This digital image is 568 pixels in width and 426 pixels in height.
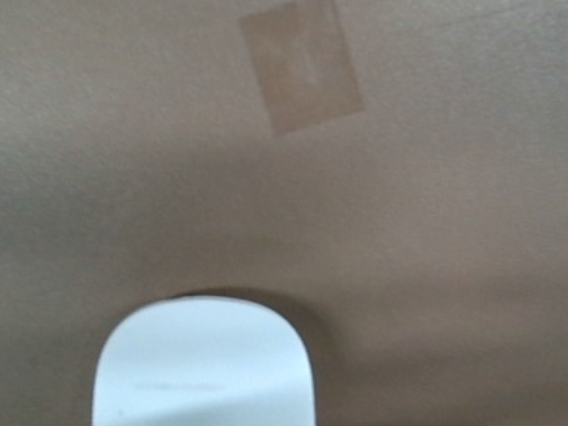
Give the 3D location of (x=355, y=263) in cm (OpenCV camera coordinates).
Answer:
(2.0, 1.4, 16.6)

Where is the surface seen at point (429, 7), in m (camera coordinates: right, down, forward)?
(0.037, -0.051, 0.155)

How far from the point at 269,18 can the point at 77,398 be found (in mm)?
119

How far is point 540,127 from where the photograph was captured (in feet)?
0.52

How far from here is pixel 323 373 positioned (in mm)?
171

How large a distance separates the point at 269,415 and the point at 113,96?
0.303 feet

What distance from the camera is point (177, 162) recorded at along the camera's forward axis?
0.16 metres

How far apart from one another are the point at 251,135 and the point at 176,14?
0.115 feet

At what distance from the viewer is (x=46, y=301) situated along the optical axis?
171 millimetres

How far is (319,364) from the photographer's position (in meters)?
0.17

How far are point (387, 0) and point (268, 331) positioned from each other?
3.51 inches

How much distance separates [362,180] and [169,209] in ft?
0.17

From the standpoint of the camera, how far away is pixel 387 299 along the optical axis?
16.7 cm

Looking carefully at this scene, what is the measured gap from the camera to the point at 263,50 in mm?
158

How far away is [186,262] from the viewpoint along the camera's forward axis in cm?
16.8

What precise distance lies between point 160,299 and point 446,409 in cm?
8.8

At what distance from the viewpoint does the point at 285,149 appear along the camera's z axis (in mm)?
162

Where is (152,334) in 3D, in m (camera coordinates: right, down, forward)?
(-0.035, 0.032, 0.159)
